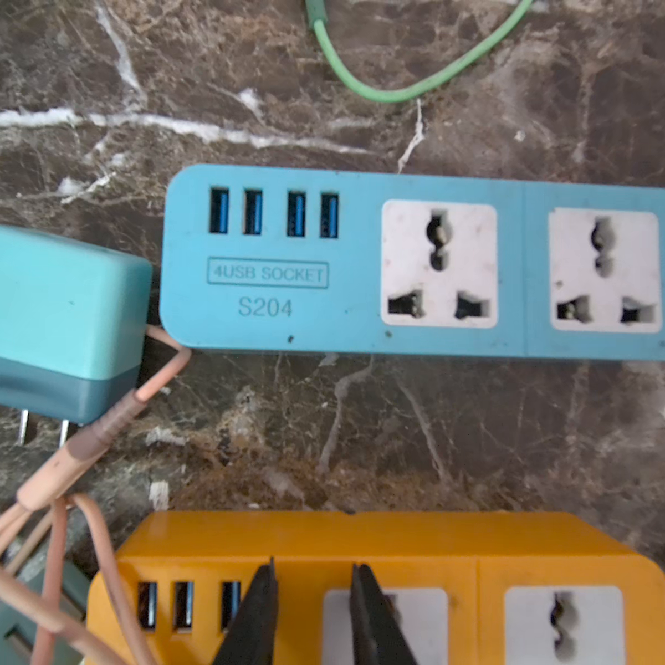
Question: Should the hand be moved left or right to match up with the orange power strip seen at (415, 541)? Use a full sentence.
Answer: Relative to my fingers, the orange power strip seen at (415, 541) is on my right.

Question: How far do I shift left or right to line up with the blue power strip seen at (426, 264)? Use a full sentence.
Answer: Compared with the fingertips, the blue power strip seen at (426, 264) sits off to the side by 1.3in to the right.

Question: How far past the fingertips, in the pointing direction, is the blue power strip seen at (426, 264)? Use a full sentence.
Answer: The blue power strip seen at (426, 264) lies ahead of the gripper tips, along the gripper axis, by 1.6in.

